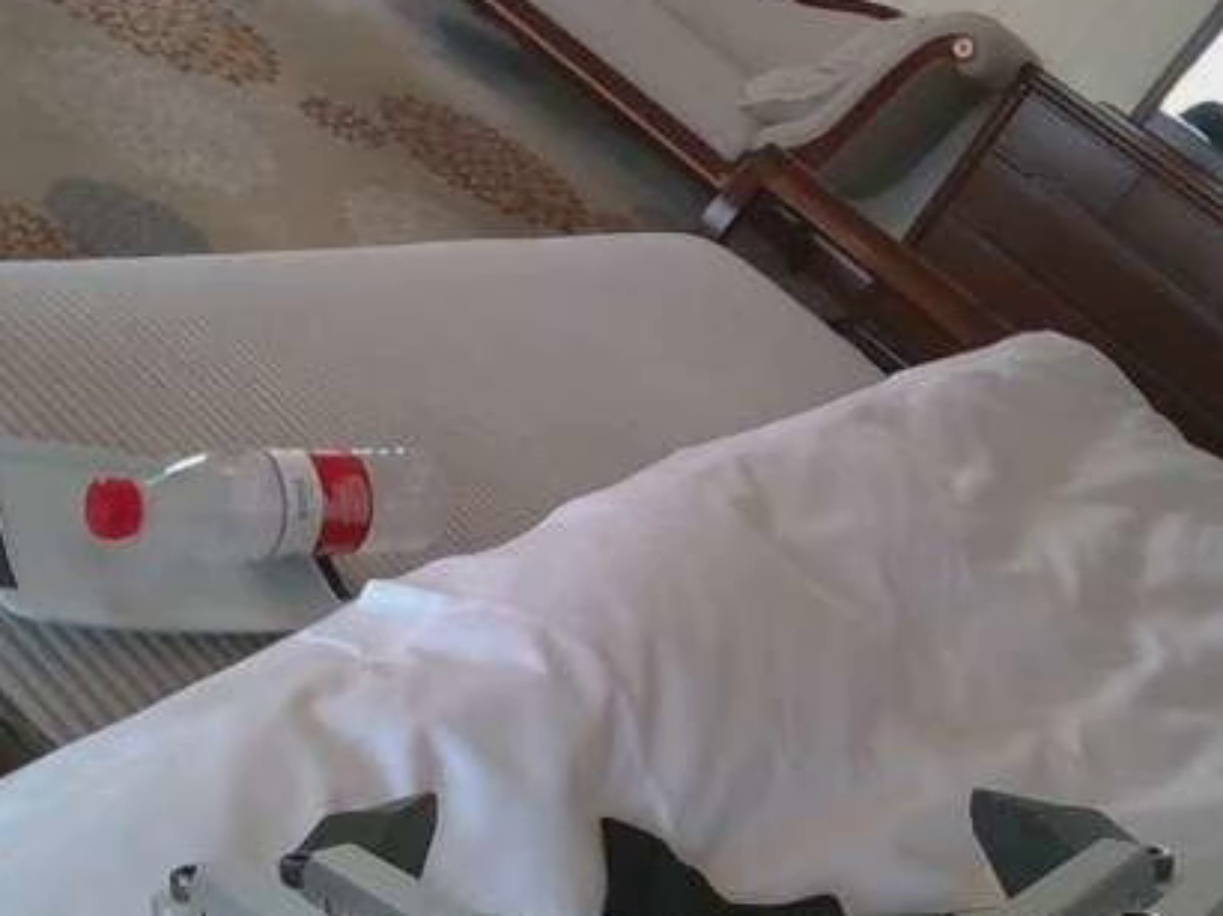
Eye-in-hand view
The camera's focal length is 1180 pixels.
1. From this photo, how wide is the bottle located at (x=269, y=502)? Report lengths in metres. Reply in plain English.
To grasp the bottle located at (x=269, y=502), the gripper must open about 0.060m.
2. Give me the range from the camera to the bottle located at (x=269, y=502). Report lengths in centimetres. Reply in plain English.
Relative to the camera, the bottle located at (x=269, y=502) sits at a depth of 64.4cm.
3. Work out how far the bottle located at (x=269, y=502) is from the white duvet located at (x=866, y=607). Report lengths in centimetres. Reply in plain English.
The direct distance between the bottle located at (x=269, y=502) and the white duvet located at (x=866, y=607) works out to 32.9cm.
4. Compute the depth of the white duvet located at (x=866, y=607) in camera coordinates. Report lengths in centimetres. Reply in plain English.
The camera sees the white duvet located at (x=866, y=607) at a depth of 63.1cm.
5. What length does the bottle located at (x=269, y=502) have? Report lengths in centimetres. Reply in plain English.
At its longest, the bottle located at (x=269, y=502) measures roughly 21.2cm.
